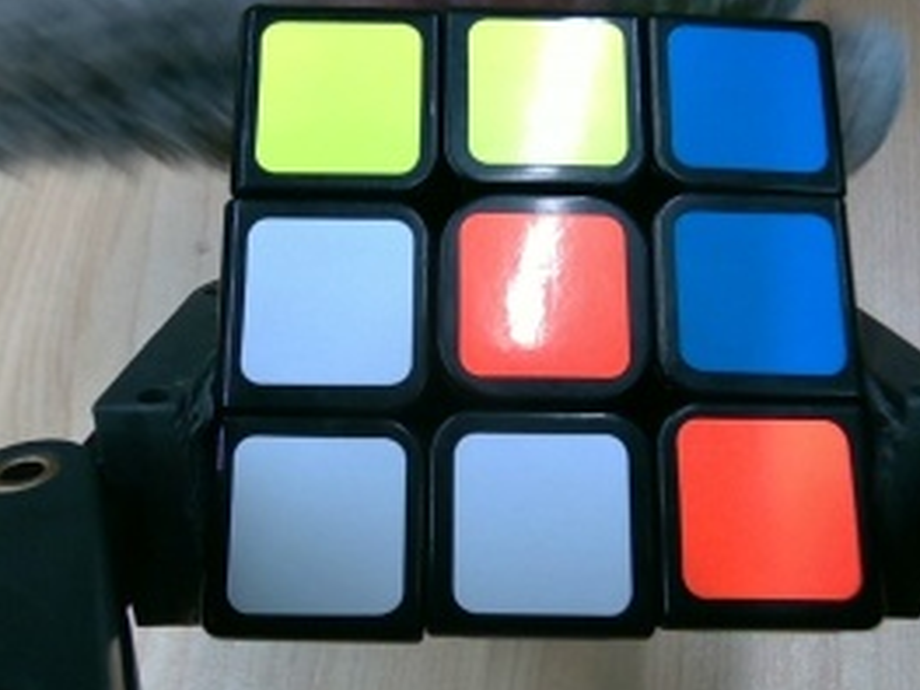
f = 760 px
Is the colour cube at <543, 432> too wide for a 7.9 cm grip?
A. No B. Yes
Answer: A. No
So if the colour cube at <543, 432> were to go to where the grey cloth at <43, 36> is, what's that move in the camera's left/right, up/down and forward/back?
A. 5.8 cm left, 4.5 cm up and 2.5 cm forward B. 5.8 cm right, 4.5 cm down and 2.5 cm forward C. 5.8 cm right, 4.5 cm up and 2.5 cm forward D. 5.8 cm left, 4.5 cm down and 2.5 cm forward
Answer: A. 5.8 cm left, 4.5 cm up and 2.5 cm forward
